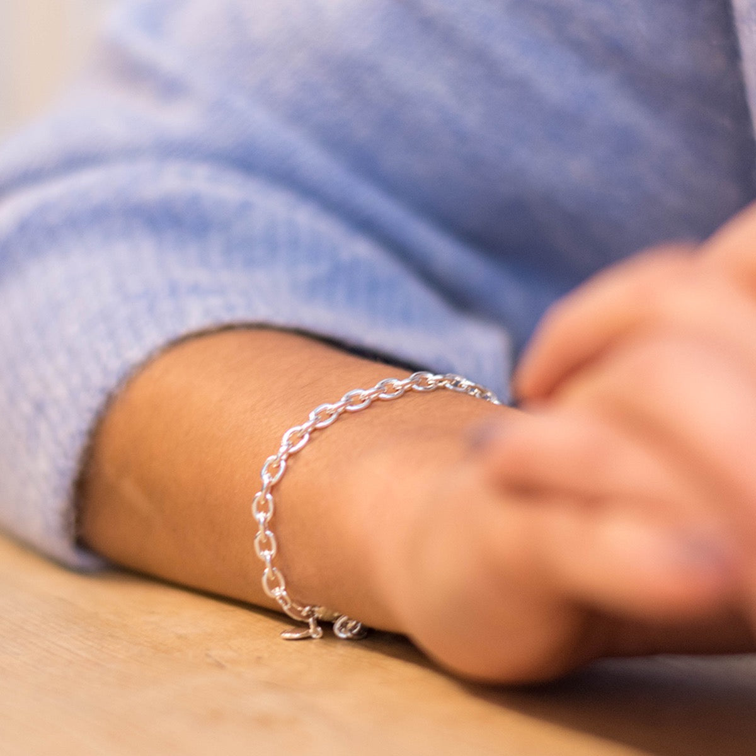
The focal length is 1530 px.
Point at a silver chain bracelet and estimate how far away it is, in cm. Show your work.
Location: (281, 463)
Opposite edges: (281, 634), (388, 379)
Span in pixels = √((388 − 281)² + (634 − 379)²) = 277 px
Actual span ≈ 5.8 cm
Distance = focal length × actual span ÷ span in pixels = 1530 × 5.8 ÷ 277 = 32.0 cm
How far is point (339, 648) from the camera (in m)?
0.314
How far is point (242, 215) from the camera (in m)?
0.427
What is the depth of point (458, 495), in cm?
24.0
